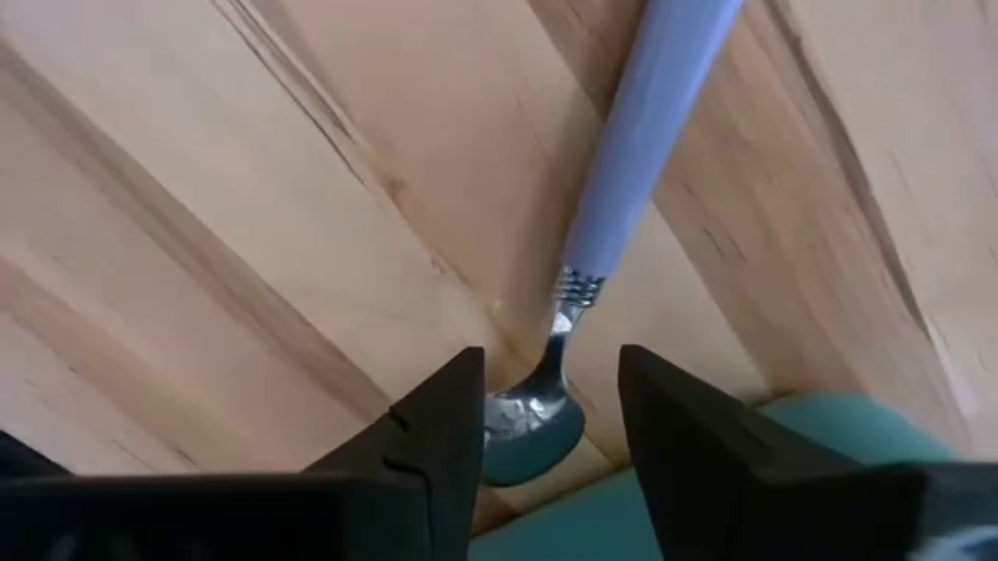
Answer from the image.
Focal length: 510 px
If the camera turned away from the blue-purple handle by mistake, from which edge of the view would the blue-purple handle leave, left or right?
right
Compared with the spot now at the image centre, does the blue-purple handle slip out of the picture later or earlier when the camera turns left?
earlier
